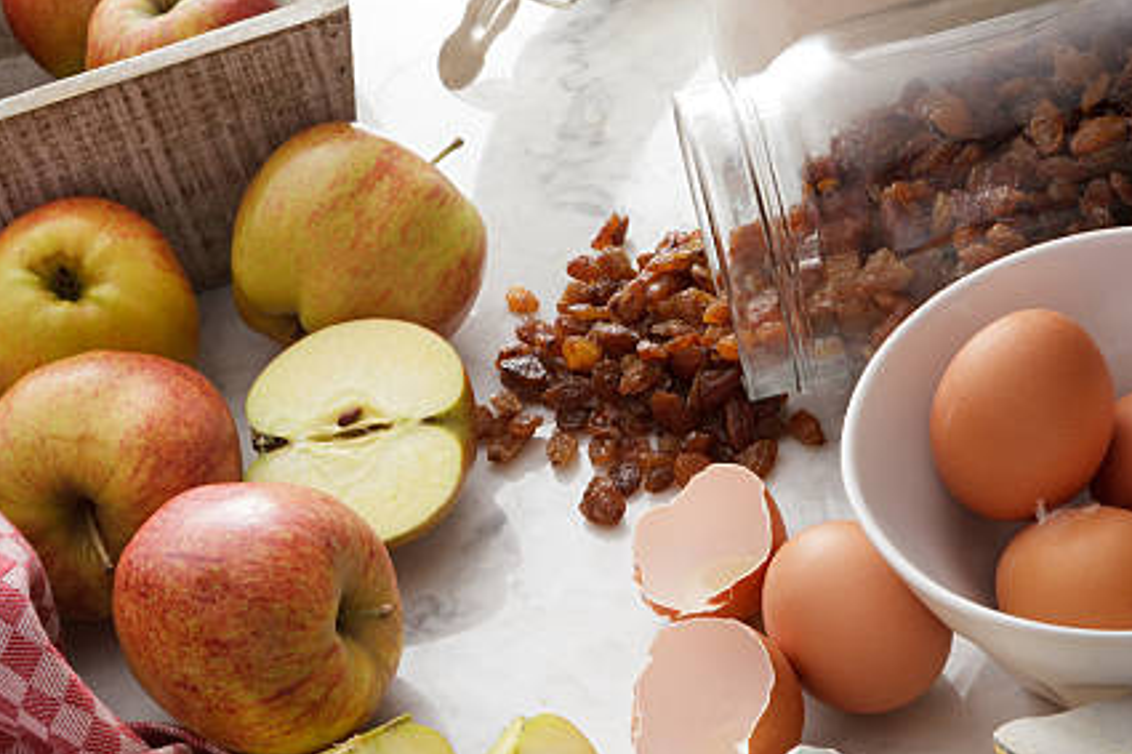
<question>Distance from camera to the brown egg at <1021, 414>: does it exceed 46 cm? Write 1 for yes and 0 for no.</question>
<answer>1</answer>
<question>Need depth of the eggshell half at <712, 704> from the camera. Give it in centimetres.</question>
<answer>63.1 cm</answer>
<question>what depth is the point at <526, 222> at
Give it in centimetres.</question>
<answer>82.2 cm</answer>
